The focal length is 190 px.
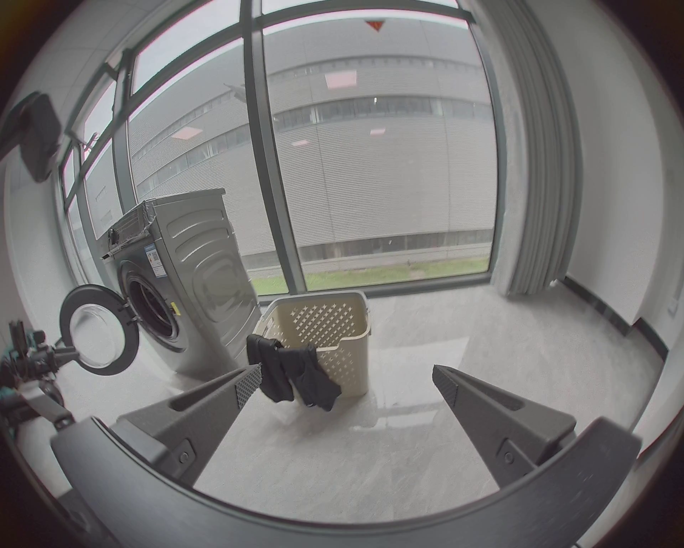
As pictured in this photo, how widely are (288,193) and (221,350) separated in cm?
91.6

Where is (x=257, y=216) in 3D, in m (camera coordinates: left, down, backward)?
(0.546, -0.361, -1.102)

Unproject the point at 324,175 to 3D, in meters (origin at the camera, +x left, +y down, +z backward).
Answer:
(0.105, -0.570, -1.005)

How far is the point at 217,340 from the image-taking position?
1.995 feet

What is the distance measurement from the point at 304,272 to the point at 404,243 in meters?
0.71

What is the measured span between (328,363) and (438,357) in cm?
53.3

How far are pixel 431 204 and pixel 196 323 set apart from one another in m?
1.33

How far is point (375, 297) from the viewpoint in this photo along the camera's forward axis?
4.161 feet

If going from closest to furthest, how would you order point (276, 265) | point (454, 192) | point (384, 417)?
point (384, 417) < point (454, 192) < point (276, 265)

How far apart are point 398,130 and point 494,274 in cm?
112.0

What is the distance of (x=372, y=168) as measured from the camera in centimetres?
98.1

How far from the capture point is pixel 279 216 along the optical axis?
1.01 m

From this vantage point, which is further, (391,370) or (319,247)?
(319,247)

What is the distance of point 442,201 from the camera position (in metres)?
1.04

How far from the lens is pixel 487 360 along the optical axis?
0.65 meters

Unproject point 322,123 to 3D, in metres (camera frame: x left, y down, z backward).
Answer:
(0.111, -0.841, -0.872)

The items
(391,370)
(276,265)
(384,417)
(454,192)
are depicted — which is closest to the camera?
(384,417)

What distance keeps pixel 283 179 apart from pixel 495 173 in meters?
1.38

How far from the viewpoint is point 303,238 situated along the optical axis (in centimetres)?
118.6

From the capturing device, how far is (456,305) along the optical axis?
3.393 ft

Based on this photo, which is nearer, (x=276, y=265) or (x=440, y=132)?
(x=440, y=132)

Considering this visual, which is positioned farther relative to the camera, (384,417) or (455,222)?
(455,222)

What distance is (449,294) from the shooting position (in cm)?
115.6
